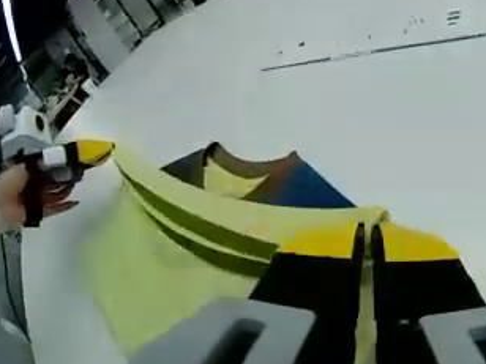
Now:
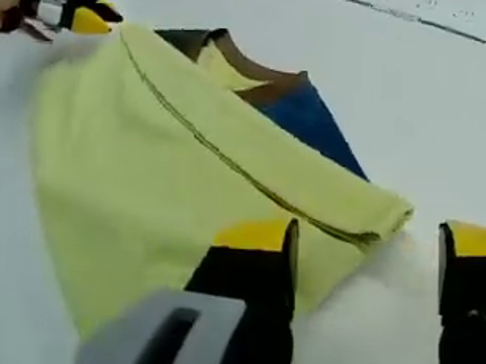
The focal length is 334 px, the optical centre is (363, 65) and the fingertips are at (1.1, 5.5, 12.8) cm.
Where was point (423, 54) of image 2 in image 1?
[390, 81]
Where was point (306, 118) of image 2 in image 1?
[312, 194]
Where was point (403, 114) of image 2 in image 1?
[393, 149]
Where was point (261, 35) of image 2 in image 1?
[247, 133]
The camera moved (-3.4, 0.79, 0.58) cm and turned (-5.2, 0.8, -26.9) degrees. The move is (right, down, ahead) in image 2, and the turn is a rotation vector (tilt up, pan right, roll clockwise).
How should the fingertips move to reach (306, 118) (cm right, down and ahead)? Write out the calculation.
Match in image 1: (312, 194)
Lens distortion: too large to triangulate
Depth ≈ 20.5 cm
Right of the camera = (x − centre x) × depth / focal length = (306 − 363) × 20.5 / 334 = -3.5 cm
Down from the camera = (y − centre y) × depth / focal length = (118 − 65) × 20.5 / 334 = 3.3 cm
Offset = (right, down, depth) − fingertips = (-3.5, 3.3, 20.5) − (1.1, 5.5, 12.8) = (-4.6, -2.2, 7.7) cm
Between the fingers? no
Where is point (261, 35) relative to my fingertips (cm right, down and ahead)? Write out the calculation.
Match in image 1: (247, 133)
Lens distortion: too large to triangulate
Depth ≈ 30.4 cm
Right of the camera ≈ -9.7 cm
Down from the camera ≈ -2.8 cm
Offset = (right, down, depth) − fingertips = (-9.7, -2.8, 30.4) − (1.1, 5.5, 12.8) = (-10.8, -8.3, 17.6) cm
Between the fingers? no
